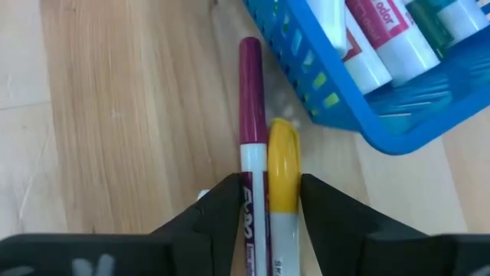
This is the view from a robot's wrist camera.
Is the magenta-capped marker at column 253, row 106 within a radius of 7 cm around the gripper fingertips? Yes
